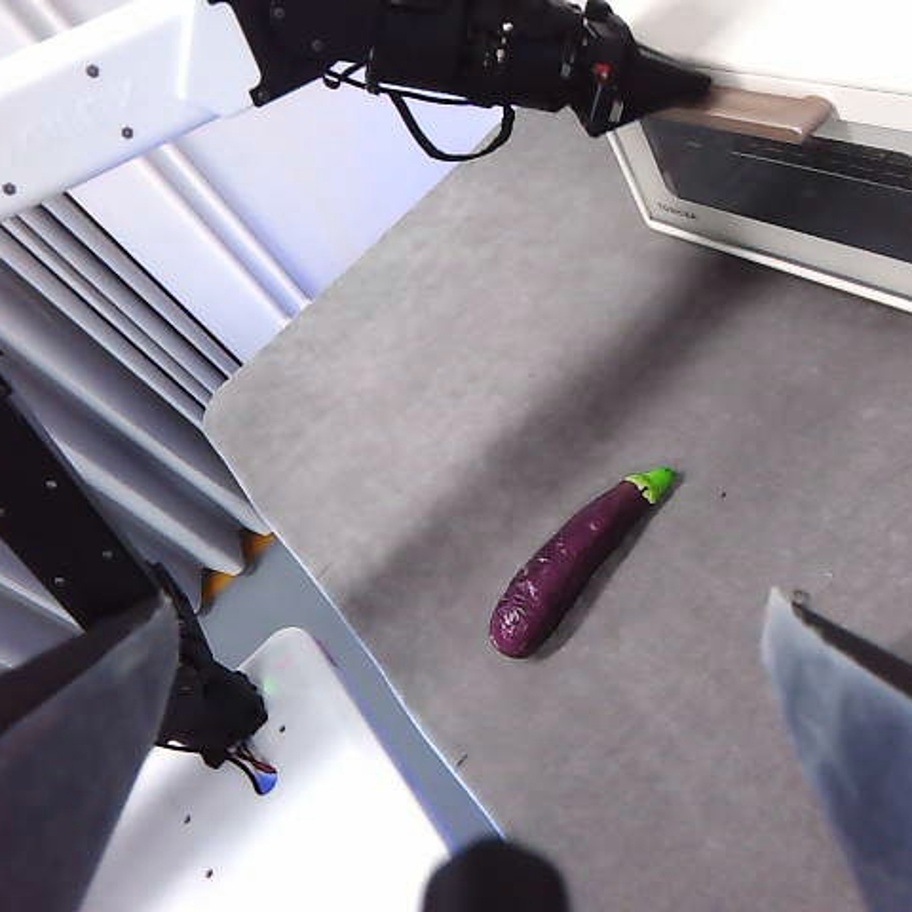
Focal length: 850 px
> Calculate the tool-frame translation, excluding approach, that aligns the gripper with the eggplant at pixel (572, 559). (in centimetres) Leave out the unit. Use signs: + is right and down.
(6, 20)
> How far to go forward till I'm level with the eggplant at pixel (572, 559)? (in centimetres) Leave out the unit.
38
